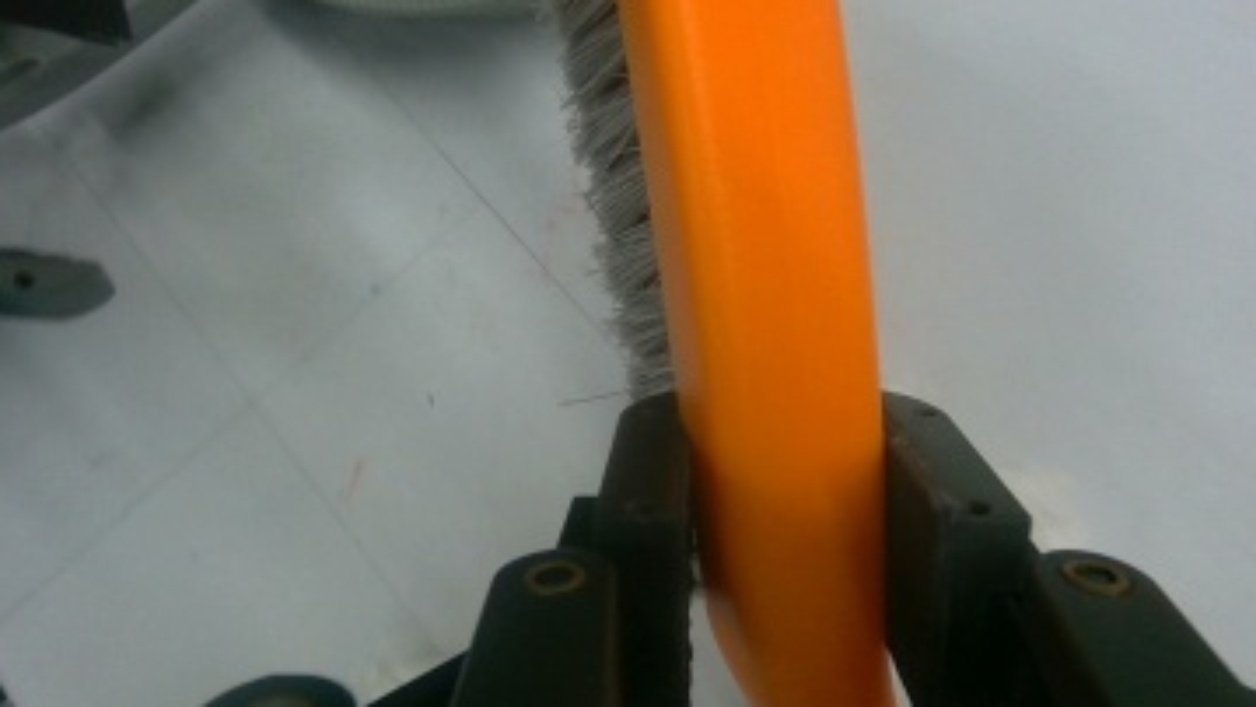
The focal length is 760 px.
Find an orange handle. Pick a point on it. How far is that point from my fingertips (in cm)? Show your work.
Where the fingertips would meet: at (769, 456), depth ≈ 11.2 cm
Orange handle: at (732, 54), depth ≈ 7.8 cm
Ahead = object depth - fingertip depth = 7.8 - 11.2 = -3.4 cm
Right of the fingertips ≈ -0.6 cm
Down from the fingertips ≈ -4.4 cm
Total distance = √(ahead² + right² + down²) = √((-3.4)² + (-0.6)² + (-4.4)²) = 5.6 cm
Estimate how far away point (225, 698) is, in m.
0.059
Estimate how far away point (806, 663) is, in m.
0.089
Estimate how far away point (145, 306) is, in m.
0.235
